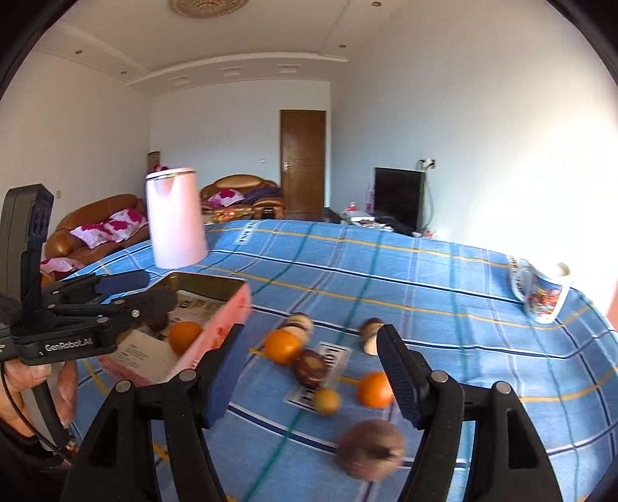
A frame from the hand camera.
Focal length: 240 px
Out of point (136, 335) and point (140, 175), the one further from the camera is point (140, 175).
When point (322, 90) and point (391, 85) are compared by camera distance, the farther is point (322, 90).
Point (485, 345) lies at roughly 0.24 meters from the camera.
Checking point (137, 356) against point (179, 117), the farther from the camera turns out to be point (179, 117).
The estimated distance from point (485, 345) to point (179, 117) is 5.00 meters.
